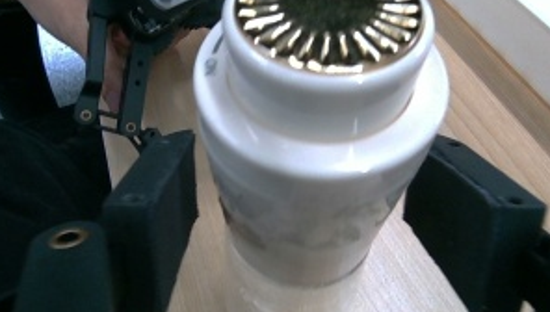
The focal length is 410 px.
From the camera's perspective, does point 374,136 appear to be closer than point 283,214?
Yes

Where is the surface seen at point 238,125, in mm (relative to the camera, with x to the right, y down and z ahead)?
(-6, -5, 65)

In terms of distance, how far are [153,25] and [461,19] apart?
23.7 cm

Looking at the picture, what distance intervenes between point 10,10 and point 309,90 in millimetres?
326

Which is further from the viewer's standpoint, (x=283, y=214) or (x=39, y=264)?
(x=283, y=214)

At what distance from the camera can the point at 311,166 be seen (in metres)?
0.074

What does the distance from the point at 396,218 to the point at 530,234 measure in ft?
0.527

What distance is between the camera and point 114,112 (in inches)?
8.74

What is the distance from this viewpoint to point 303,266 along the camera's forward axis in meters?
0.110

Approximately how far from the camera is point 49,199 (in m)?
0.256

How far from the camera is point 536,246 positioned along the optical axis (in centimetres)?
7.1

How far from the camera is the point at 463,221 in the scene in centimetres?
7.9

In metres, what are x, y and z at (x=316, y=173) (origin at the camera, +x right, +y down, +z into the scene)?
(0.008, 0.003, 0.075)

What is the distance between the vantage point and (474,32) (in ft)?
0.995

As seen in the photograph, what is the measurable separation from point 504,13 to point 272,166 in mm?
263

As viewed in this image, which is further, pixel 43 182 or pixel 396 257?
pixel 43 182

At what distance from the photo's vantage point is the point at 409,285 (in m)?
0.210
